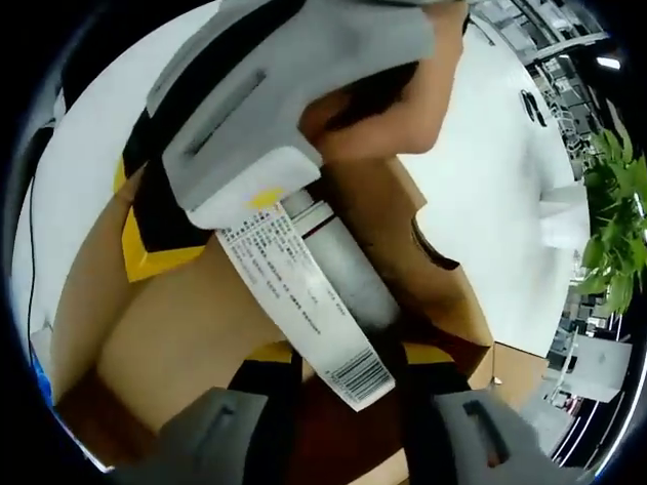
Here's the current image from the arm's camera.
The white labelled strip at x=304, y=293 appears at a camera distance of 84 mm.
Seen from the camera, the box at x=191, y=334 lies at a depth of 119 mm.
Between pixel x=307, y=224 and pixel x=341, y=377, the lens is nearest to pixel x=341, y=377.
